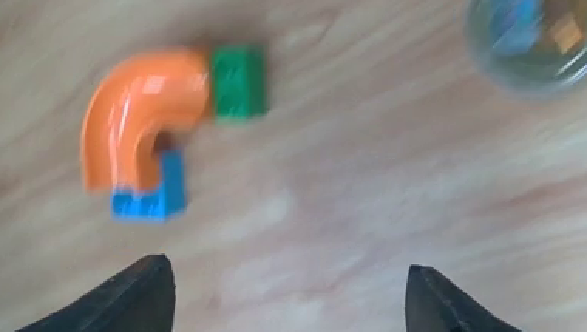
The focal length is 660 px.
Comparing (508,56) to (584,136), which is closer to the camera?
(508,56)

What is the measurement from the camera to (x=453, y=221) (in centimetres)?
28.9

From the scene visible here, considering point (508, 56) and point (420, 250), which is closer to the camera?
point (508, 56)

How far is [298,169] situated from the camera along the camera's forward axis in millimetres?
314

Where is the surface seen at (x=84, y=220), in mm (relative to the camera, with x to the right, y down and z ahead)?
(-116, 30, 372)

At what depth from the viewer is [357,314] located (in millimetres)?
315

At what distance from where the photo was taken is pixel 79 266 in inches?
14.92

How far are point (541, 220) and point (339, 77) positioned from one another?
0.107 metres

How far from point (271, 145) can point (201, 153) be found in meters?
0.039

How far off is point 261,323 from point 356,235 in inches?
2.82

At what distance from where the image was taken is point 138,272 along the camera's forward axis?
133 millimetres

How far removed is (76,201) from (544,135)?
0.813ft

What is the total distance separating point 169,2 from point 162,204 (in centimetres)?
9.8

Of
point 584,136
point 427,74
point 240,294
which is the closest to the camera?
point 584,136

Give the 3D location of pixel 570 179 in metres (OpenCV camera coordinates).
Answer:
(0.113, 0.006, 0.267)

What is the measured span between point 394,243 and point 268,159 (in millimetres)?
72

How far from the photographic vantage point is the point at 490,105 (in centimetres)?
27.5

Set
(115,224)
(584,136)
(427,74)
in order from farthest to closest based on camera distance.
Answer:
(115,224) → (427,74) → (584,136)

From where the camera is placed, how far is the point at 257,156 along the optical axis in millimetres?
322

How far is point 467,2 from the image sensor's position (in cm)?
27.2

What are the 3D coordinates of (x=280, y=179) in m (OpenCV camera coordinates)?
(-0.006, 0.007, 0.319)

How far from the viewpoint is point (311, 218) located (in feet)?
1.036

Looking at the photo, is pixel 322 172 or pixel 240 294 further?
pixel 240 294
